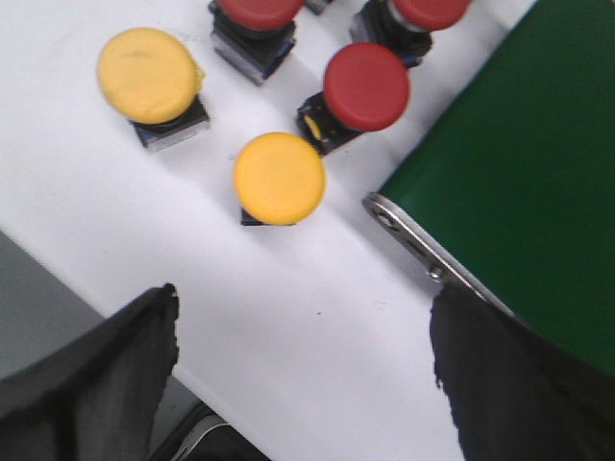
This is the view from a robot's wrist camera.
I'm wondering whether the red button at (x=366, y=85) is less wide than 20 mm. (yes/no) No.
